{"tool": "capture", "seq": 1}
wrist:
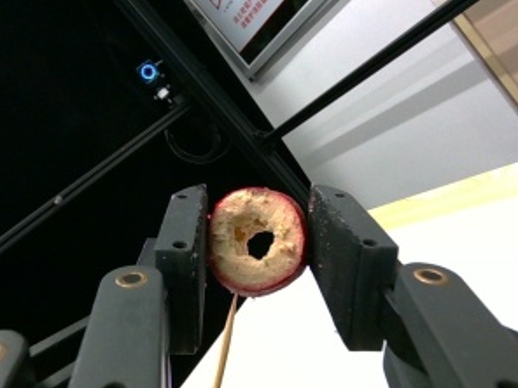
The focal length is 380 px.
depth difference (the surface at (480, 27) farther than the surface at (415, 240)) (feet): 2.8
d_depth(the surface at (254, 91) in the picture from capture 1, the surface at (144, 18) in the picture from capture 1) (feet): 1.3
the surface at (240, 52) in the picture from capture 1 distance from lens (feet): 5.5
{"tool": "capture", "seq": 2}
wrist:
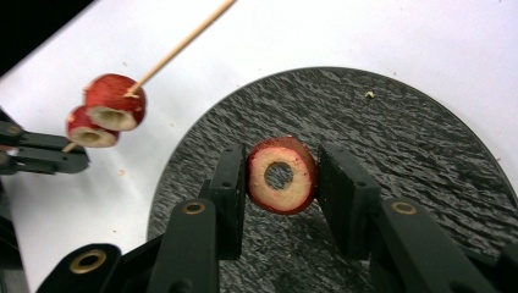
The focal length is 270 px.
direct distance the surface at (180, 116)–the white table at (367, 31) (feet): 0.6
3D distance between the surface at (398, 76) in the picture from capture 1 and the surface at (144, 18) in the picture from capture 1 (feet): 3.1
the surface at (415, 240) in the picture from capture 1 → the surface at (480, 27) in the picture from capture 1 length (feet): 3.8
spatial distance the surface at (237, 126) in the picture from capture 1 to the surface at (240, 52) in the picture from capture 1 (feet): 1.4
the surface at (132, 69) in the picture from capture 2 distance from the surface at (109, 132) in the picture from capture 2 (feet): 0.5
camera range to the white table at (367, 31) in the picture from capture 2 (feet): 0.7
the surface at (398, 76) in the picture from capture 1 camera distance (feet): 4.7
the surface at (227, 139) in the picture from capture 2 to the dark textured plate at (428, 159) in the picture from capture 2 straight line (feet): 0.4
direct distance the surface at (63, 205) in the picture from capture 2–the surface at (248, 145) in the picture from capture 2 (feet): 0.6
